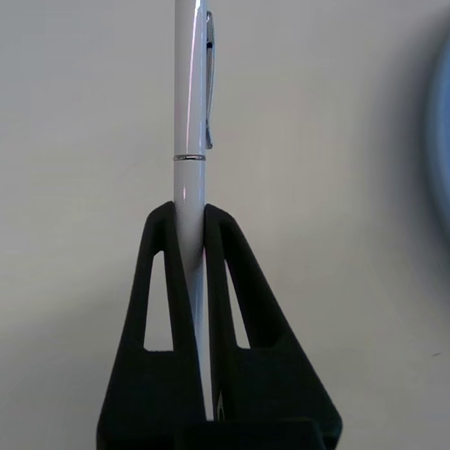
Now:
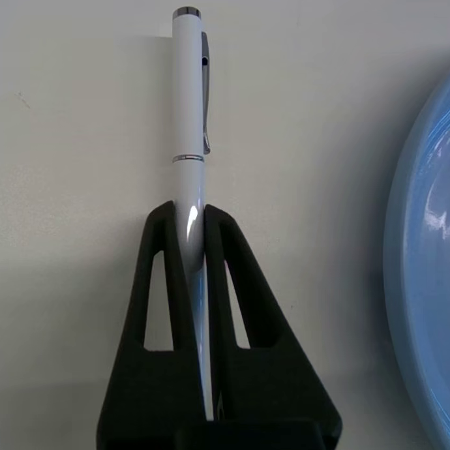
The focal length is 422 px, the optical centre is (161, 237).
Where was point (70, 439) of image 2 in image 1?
hidden
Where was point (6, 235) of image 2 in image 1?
hidden
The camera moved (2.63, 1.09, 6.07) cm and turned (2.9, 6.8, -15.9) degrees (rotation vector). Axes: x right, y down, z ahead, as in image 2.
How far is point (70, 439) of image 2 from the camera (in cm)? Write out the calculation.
Match in image 1: hidden, so can't triangulate
Depth by eye ~ 12.2 cm
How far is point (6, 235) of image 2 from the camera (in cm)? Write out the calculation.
Match in image 1: hidden, so can't triangulate
Depth by eye ~ 12.4 cm
